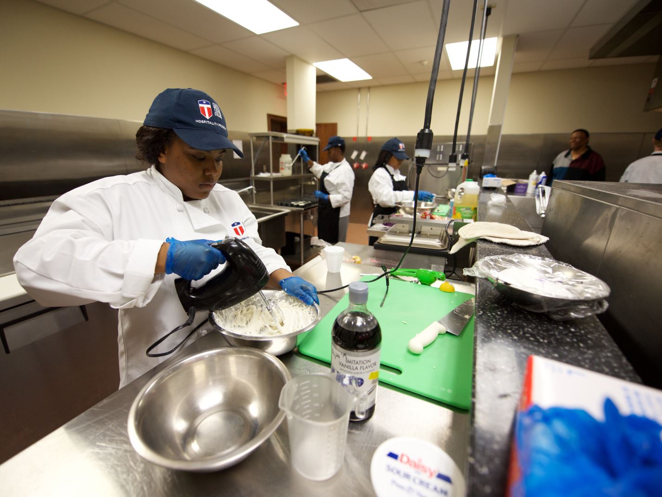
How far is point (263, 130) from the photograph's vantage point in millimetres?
5283

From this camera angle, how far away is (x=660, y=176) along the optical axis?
10.6ft

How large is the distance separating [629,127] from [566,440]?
6.34m

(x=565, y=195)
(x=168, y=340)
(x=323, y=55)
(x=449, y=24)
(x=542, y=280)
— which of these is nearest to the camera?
(x=542, y=280)

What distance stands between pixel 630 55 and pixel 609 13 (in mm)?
473

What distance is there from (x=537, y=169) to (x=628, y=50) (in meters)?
2.66

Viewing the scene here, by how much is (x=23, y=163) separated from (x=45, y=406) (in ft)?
6.15

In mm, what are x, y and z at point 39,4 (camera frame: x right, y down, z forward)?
(-2490, -2079, 2356)

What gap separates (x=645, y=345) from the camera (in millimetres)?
582

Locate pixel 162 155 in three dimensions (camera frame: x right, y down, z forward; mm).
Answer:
(-630, -347, 1048)

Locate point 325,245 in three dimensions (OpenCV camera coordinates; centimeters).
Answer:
(-5, -2, 212)

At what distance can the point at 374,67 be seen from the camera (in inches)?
176

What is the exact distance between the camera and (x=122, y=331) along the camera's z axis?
99 cm

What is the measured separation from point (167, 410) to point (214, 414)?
10 centimetres

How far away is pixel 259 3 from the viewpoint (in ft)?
8.66

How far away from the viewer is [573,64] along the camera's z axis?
4386 mm

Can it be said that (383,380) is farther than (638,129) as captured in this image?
No

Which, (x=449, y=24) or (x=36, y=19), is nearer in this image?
(x=36, y=19)

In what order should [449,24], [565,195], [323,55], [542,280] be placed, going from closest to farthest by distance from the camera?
[542,280], [565,195], [449,24], [323,55]

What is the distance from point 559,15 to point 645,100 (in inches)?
108

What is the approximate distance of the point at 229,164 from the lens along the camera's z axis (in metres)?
3.91

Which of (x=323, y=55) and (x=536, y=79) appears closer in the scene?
(x=323, y=55)

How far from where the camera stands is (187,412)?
618 millimetres
